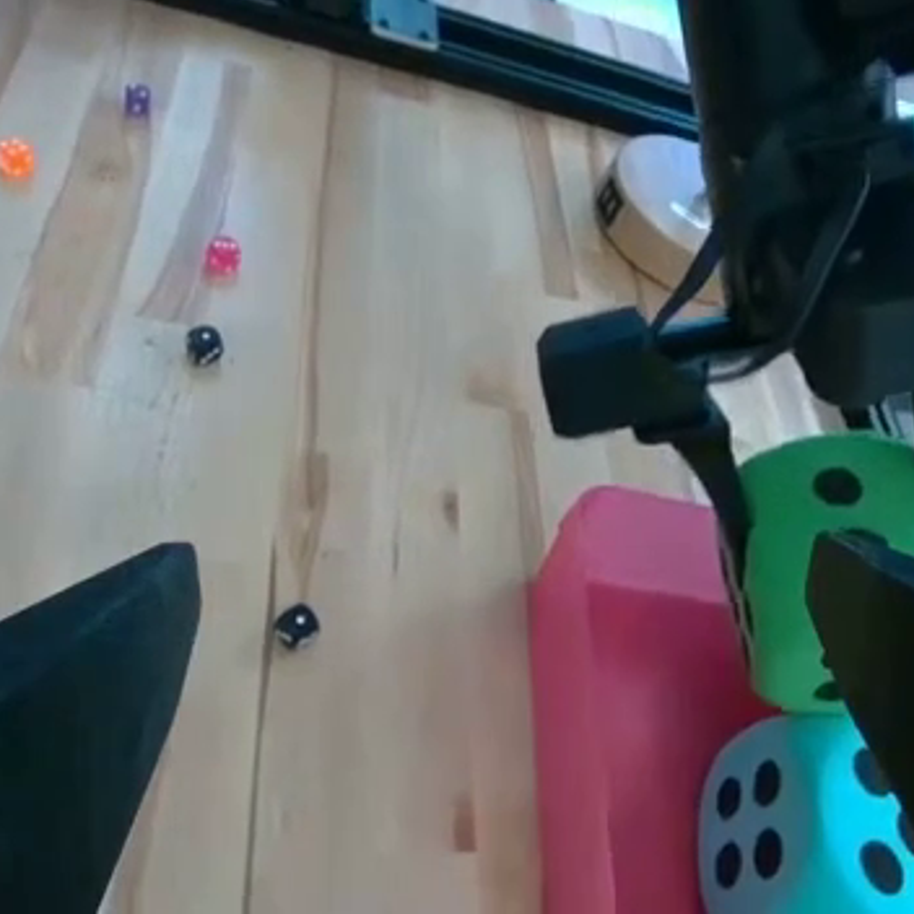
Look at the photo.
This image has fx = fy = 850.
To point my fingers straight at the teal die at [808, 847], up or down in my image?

Down, as the camera sees it.

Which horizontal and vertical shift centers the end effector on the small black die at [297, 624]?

I'd say 7.0 centimeters to the left and 13.3 centimeters down.

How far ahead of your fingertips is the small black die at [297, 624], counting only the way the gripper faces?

About 19.8 centimeters, forward only.

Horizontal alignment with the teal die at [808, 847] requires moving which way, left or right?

Going by the photo, right.

